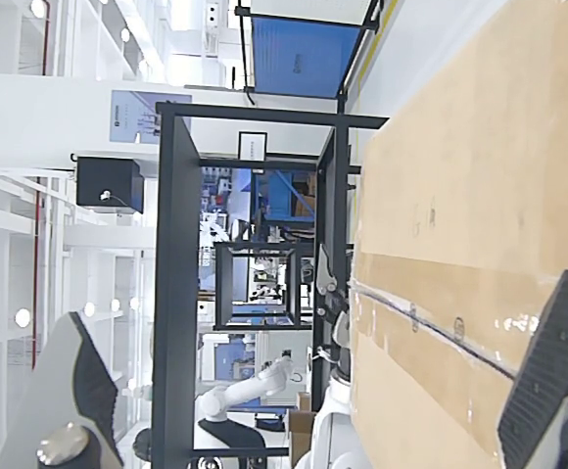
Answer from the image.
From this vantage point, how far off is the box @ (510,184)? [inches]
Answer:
5.6 inches
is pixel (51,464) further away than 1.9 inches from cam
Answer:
yes
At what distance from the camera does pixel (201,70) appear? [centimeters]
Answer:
572.8 centimeters
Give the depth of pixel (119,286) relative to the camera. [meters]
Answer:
5.631 meters
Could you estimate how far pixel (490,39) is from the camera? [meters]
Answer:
0.162 meters
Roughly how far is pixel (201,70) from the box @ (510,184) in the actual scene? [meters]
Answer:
5.973 meters
